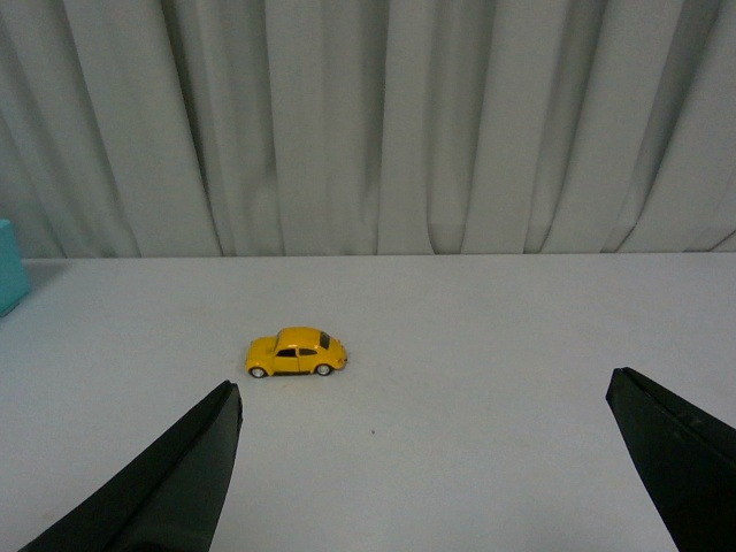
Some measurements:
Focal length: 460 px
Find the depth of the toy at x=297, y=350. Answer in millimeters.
It's roughly 430 mm from the lens.
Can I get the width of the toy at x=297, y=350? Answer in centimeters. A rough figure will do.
4 cm or so.
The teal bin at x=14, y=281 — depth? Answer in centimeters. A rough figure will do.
56 cm or so.
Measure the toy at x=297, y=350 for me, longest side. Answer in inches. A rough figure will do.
I'd guess 4 in.
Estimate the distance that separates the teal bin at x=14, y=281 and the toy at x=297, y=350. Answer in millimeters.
Straight line: 400 mm.
